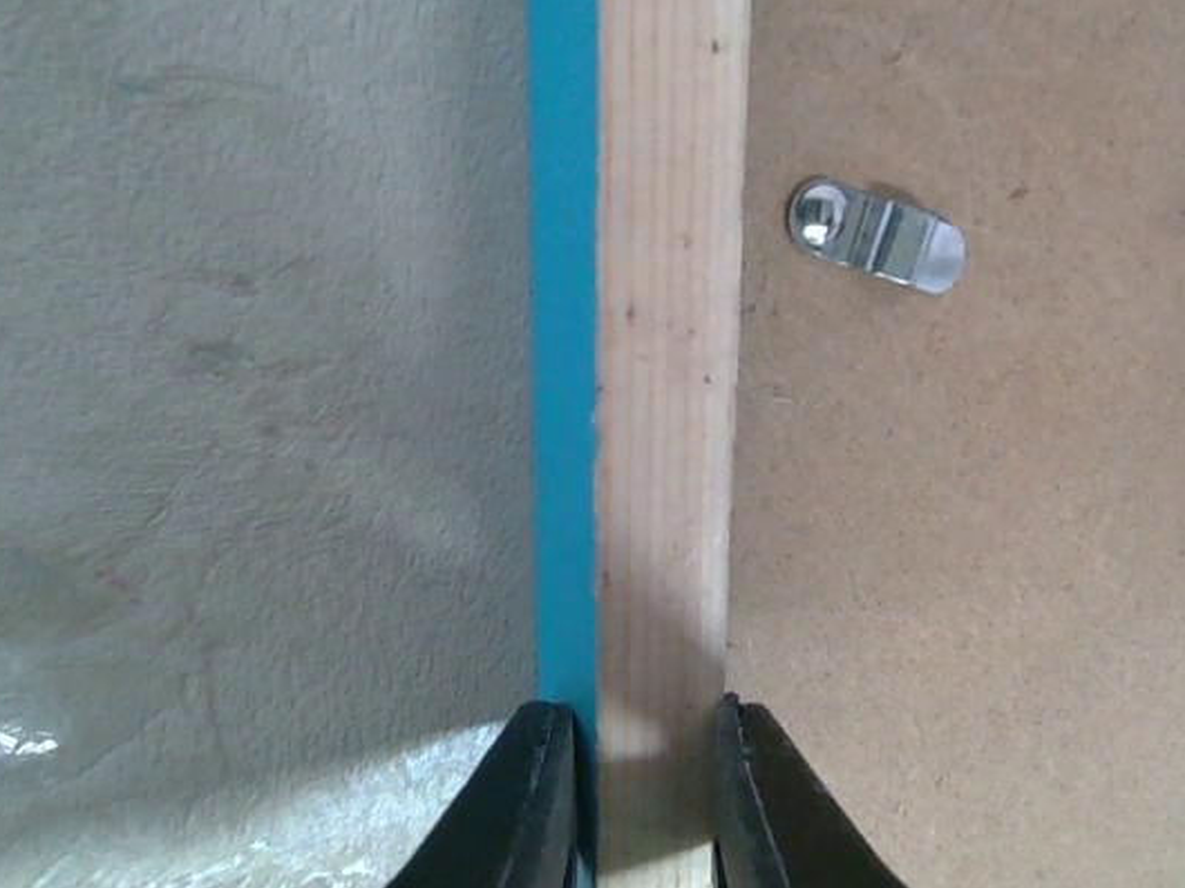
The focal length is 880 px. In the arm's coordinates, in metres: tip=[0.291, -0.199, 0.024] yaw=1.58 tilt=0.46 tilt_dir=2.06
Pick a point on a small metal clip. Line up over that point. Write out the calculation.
Small metal clip: at (906, 244)
Where the gripper would land: (645, 752)
Gap right in the image ≈ 0.033 m
Gap up in the image ≈ 0.054 m
Image right, in the arm's axes = (cos(yaw), sin(yaw)) = (cos(1.58), sin(1.58)) = (-0.009, 1.000)
Image up, in the arm's axes = (-sin(yaw), cos(yaw)) = (-1.000, -0.009)
Move = gap right · image right + gap up · image up = 0.033 · (-0.009, 1.000) + 0.054 · (-1.000, -0.009) = (-0.054, 0.033) m
Target = tip + move = (0.291, -0.199) + (-0.054, 0.033) = (0.237, -0.166) m
Length of the move = √((-0.054)² + 0.033²) = 0.063 m
Lined up already (within 0.02 m)? 0.063 ≥ 0.02, so no
